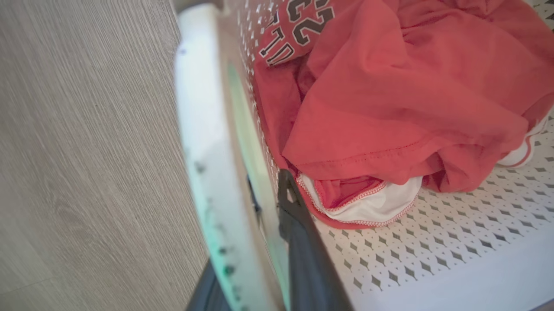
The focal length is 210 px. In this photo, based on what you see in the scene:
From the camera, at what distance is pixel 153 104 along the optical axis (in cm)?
24.3

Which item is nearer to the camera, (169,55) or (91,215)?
(169,55)

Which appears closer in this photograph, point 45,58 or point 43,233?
point 45,58

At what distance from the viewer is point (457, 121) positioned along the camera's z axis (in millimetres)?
124

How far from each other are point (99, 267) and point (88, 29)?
0.985 ft

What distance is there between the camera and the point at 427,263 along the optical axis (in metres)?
0.14

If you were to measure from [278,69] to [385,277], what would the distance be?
0.522ft

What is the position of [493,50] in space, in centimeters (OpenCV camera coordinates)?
(14.3, -6.5, 13.1)

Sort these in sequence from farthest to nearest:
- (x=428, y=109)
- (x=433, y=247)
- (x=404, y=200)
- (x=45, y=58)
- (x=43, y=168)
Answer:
(x=43, y=168) > (x=45, y=58) > (x=404, y=200) > (x=433, y=247) > (x=428, y=109)

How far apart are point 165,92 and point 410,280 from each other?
284 mm

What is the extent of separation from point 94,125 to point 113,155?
4.0 centimetres

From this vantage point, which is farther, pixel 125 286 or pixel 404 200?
pixel 125 286

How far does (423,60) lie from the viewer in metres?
0.12

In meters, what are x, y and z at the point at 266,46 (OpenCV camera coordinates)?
(-0.006, -0.068, 0.139)

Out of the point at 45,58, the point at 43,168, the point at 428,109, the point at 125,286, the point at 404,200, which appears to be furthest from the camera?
the point at 125,286

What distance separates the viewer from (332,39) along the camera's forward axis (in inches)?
4.79

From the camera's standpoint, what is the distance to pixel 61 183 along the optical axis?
248 mm

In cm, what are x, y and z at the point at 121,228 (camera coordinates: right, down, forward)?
(-19.9, 10.4, 26.9)

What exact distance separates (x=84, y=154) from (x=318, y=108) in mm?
280

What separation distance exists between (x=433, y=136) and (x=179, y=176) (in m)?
0.26

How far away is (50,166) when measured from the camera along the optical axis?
0.794 ft

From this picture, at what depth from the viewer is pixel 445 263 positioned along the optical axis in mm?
137

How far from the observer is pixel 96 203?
0.26m
